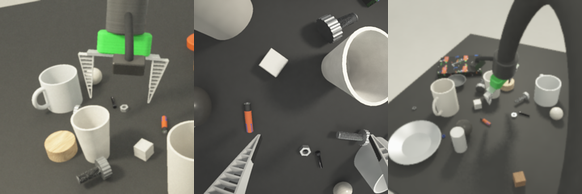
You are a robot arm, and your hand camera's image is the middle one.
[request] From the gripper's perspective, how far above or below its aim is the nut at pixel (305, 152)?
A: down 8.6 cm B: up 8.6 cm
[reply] A
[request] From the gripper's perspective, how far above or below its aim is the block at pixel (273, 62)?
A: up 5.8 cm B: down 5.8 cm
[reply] A
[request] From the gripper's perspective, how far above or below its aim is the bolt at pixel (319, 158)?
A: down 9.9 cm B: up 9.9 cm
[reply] A
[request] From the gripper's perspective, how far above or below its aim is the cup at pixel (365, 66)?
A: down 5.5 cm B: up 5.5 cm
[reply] B
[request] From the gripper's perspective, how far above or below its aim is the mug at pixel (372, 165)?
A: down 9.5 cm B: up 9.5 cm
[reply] A
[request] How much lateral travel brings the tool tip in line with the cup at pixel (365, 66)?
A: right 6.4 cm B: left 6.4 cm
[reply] A
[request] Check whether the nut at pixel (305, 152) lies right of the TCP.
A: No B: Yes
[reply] A
